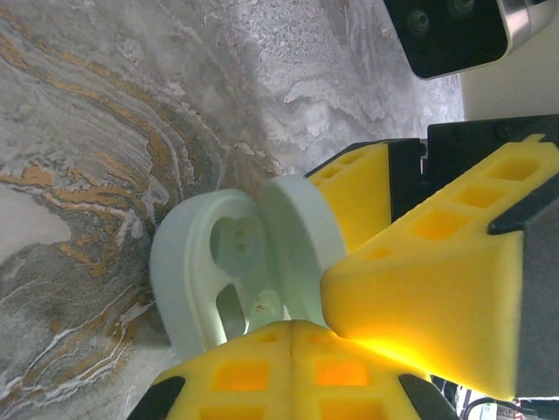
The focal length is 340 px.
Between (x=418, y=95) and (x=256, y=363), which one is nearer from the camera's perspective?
(x=256, y=363)

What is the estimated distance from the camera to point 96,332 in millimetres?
83

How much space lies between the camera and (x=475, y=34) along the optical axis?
10.9cm

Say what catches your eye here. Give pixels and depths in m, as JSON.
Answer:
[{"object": "open mint case", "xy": [183, 272], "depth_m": 0.082}, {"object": "lid", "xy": [297, 236], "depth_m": 0.090}]

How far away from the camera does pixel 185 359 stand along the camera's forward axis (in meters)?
0.089

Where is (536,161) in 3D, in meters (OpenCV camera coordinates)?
(0.057, -0.011, 0.076)

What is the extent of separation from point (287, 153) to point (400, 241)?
0.274 ft

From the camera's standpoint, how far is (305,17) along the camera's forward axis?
160mm

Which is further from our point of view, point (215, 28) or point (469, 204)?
point (215, 28)

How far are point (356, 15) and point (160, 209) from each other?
0.585ft

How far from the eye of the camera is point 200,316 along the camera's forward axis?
8.5 centimetres

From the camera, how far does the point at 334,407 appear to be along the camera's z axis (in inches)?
2.22

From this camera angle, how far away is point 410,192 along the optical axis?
137mm

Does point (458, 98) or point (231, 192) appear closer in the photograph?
point (231, 192)

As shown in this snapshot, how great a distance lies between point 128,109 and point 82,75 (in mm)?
13

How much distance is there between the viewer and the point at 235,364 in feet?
0.228

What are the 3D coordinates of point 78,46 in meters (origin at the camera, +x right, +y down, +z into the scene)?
(-0.048, -0.038, 0.080)

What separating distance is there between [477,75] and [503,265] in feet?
0.319
